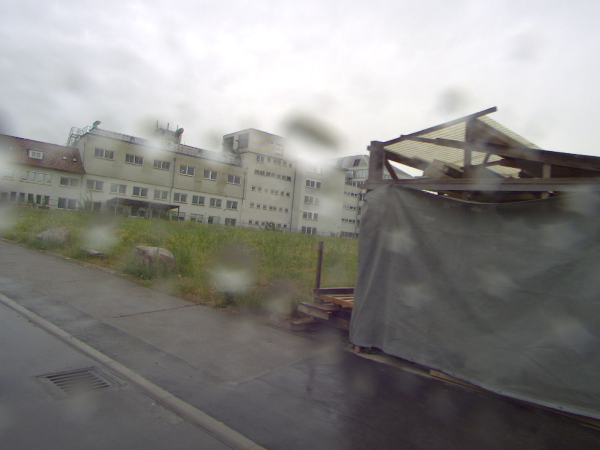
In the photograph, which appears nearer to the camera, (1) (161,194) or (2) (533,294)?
(2) (533,294)

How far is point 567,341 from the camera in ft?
11.7

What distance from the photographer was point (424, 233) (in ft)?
14.8

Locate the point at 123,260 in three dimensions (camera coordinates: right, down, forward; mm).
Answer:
(-4565, 894, 10471)

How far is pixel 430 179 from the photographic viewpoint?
513cm

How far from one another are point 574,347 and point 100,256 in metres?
10.2

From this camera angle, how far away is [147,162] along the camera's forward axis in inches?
2661

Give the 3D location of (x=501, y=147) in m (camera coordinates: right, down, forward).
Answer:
(2.27, -0.83, 4.65)

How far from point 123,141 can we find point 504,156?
72.0 metres

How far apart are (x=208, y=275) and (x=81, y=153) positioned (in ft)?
214

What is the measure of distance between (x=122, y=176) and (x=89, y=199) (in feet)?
20.1

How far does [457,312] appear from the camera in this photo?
13.9 feet

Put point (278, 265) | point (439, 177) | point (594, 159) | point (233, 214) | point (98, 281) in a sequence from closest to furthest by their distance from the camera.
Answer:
point (594, 159), point (439, 177), point (98, 281), point (278, 265), point (233, 214)

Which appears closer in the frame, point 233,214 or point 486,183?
point 486,183

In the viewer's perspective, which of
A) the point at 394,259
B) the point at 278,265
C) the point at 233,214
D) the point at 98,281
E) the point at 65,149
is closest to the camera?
the point at 394,259

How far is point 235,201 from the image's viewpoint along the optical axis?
7859cm

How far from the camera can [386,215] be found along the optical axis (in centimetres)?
484

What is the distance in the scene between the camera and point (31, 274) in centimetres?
811

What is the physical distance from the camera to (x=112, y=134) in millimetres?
66525

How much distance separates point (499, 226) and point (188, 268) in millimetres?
6870

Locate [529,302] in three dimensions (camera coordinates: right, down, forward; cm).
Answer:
(212, 70, 380)

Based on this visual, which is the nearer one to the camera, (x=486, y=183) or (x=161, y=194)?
(x=486, y=183)

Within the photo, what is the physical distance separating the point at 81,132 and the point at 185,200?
64.2 ft
